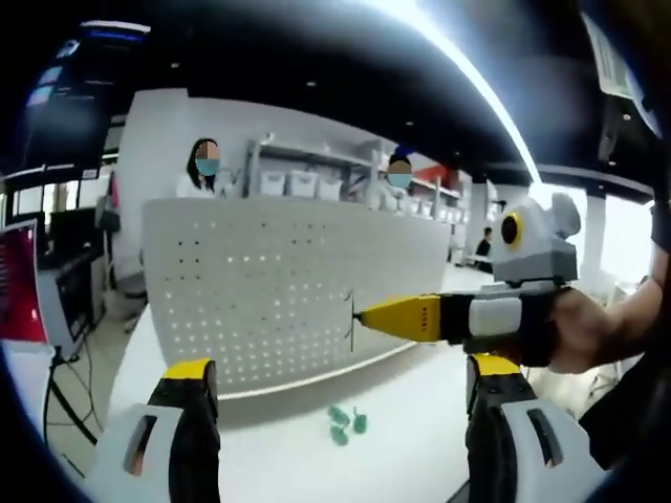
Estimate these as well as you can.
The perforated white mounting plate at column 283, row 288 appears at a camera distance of 357 mm.
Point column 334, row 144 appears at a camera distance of 2965 mm.
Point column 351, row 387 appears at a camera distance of 427 mm.
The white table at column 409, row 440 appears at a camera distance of 277 mm.
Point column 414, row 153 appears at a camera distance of 3730 mm.
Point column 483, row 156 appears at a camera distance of 3418 mm.
